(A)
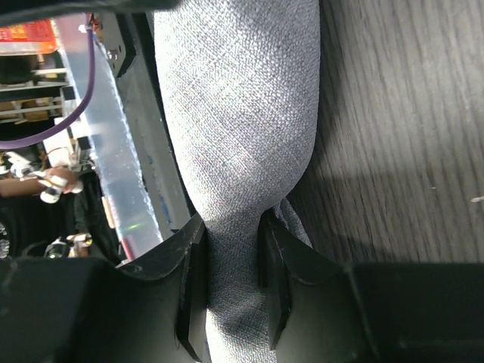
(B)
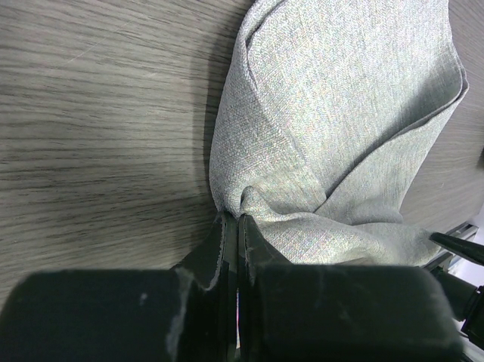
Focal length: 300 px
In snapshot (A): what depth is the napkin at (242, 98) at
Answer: About 9.0 cm
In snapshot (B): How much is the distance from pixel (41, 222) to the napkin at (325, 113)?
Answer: About 15.0 cm
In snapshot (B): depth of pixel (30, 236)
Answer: About 10.0 cm
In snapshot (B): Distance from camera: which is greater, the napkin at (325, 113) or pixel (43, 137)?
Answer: The napkin at (325, 113)
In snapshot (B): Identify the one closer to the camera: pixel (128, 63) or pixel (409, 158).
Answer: Pixel (128, 63)
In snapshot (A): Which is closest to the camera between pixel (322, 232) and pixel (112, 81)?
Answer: Pixel (322, 232)
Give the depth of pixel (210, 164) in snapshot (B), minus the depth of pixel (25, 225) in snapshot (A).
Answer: -69.6 cm
